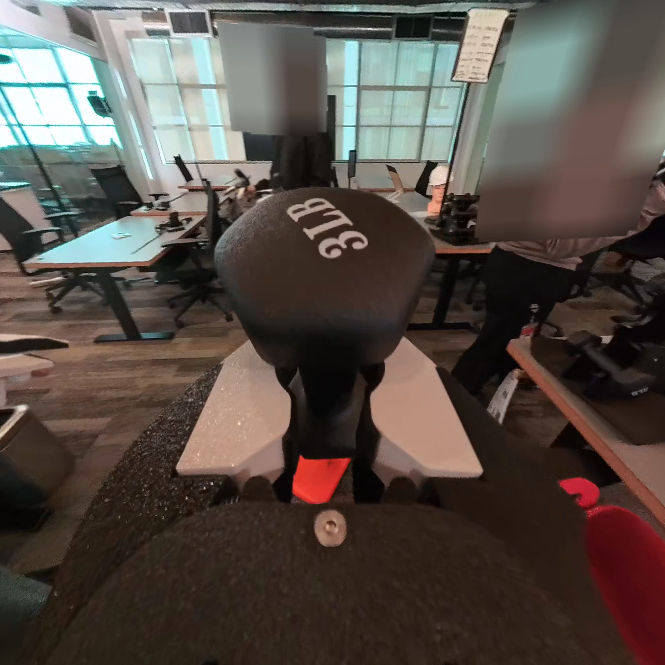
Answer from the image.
Depth-wise, which is further back, the surface at column 256, row 188 or the surface at column 10, row 485? the surface at column 256, row 188
As seen in the photo, which lies farther from the camera: the surface at column 161, row 6 or the surface at column 176, row 377? the surface at column 161, row 6
Is the surface at column 407, row 37 less than 3.2m from the camera? (yes/no) no
Tell me which of the surface at column 357, row 499 and the surface at column 25, row 539 is more distant from the lens. the surface at column 25, row 539
How far is the surface at column 10, row 485 to the surface at column 25, row 539? about 0.22m
